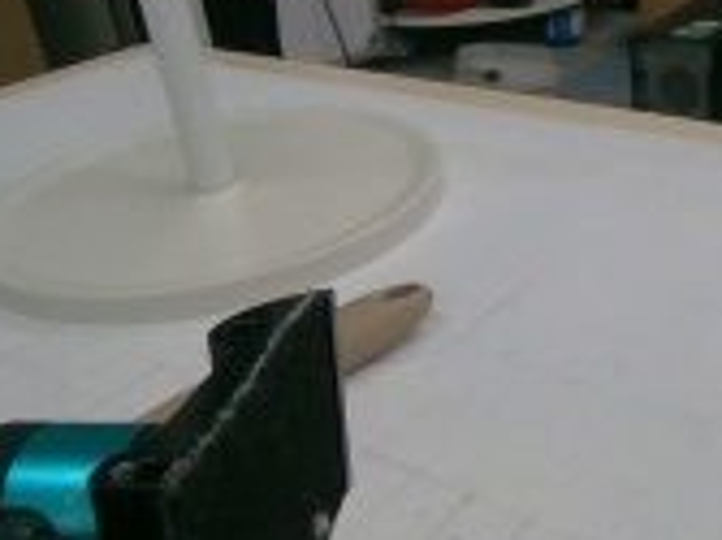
Question: Find the distance between the spot at pixel (239, 412) and the camera. Report lengths in cm. Roughly is fine.
Answer: Close to 8cm.

Question: Depth to the spot at pixel (10, 101), please. Report lengths in cm. Roughly is fine.
Answer: 69cm or so.

Question: Let me know the depth of the spot at pixel (667, 317). Report lengths in cm. Roughly is fine.
Answer: That's 31cm.

Question: which is nearer, the spot at pixel (343, 192) or the spot at pixel (395, 347)
Answer: Looks like the spot at pixel (395, 347).

Question: Give me the depth of the spot at pixel (373, 274). Report lengths in cm. Roughly is fine.
Answer: Maybe 38cm.

Question: Depth estimate for the spot at pixel (274, 278), please. Report lengths in cm. Roughly is fine.
Answer: About 37cm.

Question: What is the Euclidean distance between the spot at pixel (343, 192) and the spot at pixel (667, 317), in cm? Roughly is fine.
Answer: About 17cm, straight-line.

Question: Could you work out the distance between the spot at pixel (10, 101) and the spot at pixel (239, 412), in cm? Roughly is fine.
Answer: About 66cm apart.

